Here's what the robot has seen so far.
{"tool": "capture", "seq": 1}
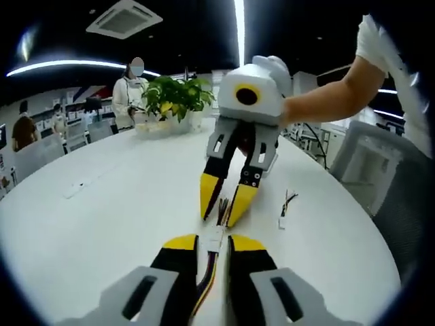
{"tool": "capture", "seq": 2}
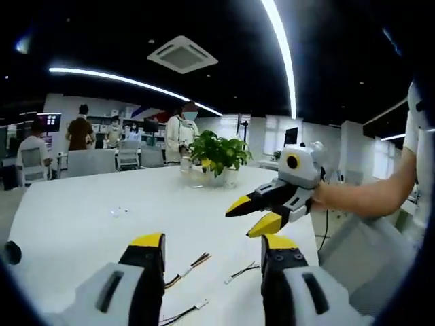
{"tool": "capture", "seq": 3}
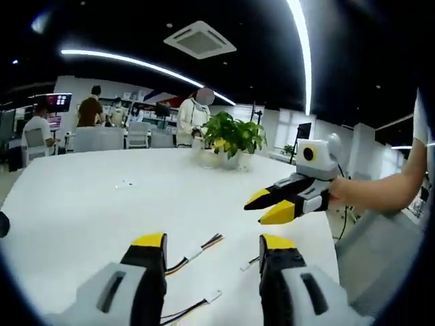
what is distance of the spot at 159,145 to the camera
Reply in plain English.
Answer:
Measured from the camera, the spot at 159,145 is 103.8 inches away.
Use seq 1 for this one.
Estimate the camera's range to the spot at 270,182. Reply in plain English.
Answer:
From the lens, the spot at 270,182 is about 10.1 inches away.
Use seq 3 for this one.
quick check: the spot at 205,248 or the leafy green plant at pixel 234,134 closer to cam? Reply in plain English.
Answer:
Between the spot at 205,248 and the leafy green plant at pixel 234,134, the one closer to the camera is the spot at 205,248.
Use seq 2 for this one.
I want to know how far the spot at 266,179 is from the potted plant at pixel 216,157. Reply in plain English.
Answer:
Taking depth into account, the spot at 266,179 and the potted plant at pixel 216,157 are 25.8 inches apart.
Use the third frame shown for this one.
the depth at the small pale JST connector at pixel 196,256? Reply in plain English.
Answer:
The range from the camera to the small pale JST connector at pixel 196,256 is 7.7 inches.
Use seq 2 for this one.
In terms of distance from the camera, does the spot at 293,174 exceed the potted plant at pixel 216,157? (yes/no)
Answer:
no
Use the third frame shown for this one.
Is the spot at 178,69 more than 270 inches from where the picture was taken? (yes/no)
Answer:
no
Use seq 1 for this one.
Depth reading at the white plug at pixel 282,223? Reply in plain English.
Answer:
The camera depth at the white plug at pixel 282,223 is 6.1 inches.
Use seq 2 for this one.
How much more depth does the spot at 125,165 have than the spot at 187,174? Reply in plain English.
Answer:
The camera's distance to the spot at 125,165 is greater than its distance to the spot at 187,174 by 67.7 inches.
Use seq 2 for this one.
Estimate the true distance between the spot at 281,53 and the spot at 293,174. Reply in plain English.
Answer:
The spot at 293,174 lies at a distance from the spot at 281,53 of about 106.7 inches.
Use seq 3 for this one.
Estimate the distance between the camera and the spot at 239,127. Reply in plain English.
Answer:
The camera sees the spot at 239,127 at a depth of 29.3 inches.
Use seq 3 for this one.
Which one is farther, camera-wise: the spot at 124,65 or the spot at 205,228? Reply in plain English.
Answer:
Of the spot at 124,65 and the spot at 205,228, the one farther from the camera is the spot at 124,65.
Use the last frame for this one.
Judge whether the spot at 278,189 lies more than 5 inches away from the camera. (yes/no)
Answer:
yes
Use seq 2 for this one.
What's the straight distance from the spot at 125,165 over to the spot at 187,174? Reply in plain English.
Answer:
As the crow flies, the spot at 125,165 to the spot at 187,174 is 95.6 inches.
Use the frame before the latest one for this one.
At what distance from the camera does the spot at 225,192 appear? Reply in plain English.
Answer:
The distance from the camera to the spot at 225,192 is 29.8 inches.
